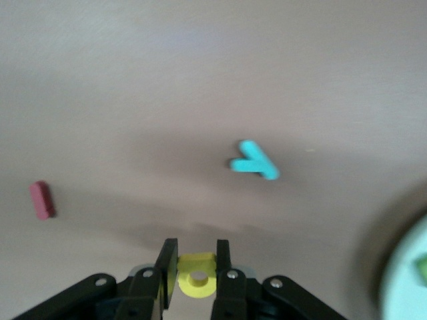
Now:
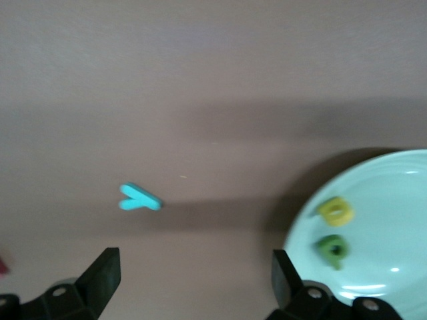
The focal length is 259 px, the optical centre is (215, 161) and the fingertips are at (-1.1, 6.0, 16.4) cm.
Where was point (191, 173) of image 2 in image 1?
[319, 149]
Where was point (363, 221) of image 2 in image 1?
out of view
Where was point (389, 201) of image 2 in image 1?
out of view
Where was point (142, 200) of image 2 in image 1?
[260, 163]
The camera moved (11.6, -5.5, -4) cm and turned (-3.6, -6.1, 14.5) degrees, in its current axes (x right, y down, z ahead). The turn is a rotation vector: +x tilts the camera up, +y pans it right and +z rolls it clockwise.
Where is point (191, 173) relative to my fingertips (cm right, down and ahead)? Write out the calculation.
Same point in image 1: (319, 149)
Lens distortion: small
With the camera's turn undone = (319, 149) rotated by (3.6, 6.1, -14.5) degrees = (344, 101)
Shift in x = 344 - 191 = 153 px
Pixels from centre = 344 - 215 = 129 px
Depth = (focal length * move right - pixels from centre * move ahead) / shift = (259 * 11.6 - 129 * (-4)) / 153 = (3004.4 - (-516)) / 153 = 3520.4 / 153 = 23.0 cm
Right of the camera = (x - centre x) * depth / focal length = (191 - 215) * 23.0 / 259 = -2.1 cm
Down from the camera = (y - centre y) * depth / focal length = (173 - 161) * 23.0 / 259 = 1.1 cm
From the fingertips = (right, down, depth) - fingertips = (-2.1, 1.1, 23.0) - (-1.1, 6.0, 16.4) = (-1.0, -4.9, 6.6) cm
Between the fingers? no
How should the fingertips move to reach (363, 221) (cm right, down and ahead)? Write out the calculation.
Same point in image 1: out of view, so can't triangulate
Estimated depth ~ 23.0 cm
Right of the camera ~ 13.4 cm
Down from the camera ~ 5.5 cm
From the fingertips = (right, down, depth) - fingertips = (13.4, 5.5, 23.0) - (-1.1, 6.0, 16.4) = (14.5, -0.5, 6.6) cm
Between the fingers? no
